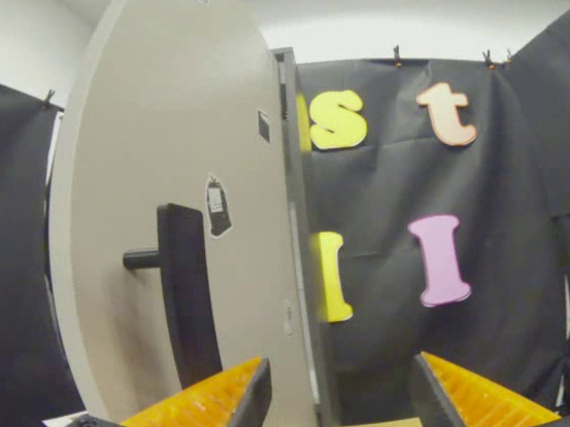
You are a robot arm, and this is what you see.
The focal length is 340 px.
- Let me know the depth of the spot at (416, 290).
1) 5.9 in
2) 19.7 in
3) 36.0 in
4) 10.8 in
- 3
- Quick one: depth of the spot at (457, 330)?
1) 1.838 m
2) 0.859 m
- 2
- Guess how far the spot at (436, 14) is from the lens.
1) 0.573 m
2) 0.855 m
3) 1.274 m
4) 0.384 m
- 3
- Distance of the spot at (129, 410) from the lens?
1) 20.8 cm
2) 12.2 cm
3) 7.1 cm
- 2
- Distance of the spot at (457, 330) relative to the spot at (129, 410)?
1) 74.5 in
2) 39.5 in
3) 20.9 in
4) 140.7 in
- 2
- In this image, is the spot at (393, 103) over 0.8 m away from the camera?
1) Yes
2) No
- 1
